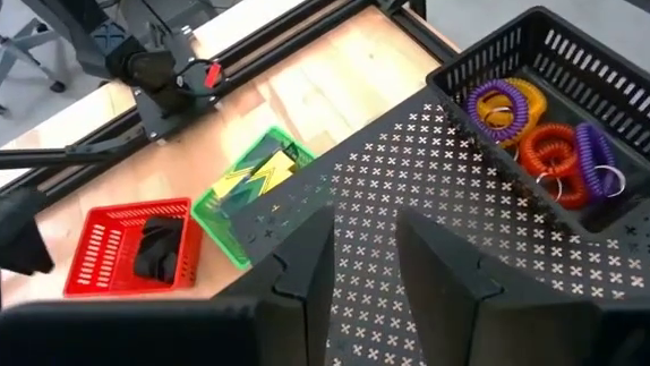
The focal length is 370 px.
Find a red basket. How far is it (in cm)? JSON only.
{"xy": [101, 275], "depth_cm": 46.7}
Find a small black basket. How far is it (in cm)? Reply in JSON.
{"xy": [601, 92], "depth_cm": 27.1}
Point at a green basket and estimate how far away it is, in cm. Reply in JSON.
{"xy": [206, 213], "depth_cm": 44.9}
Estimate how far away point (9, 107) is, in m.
2.096
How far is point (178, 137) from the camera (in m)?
0.584
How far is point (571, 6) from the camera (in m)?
1.502
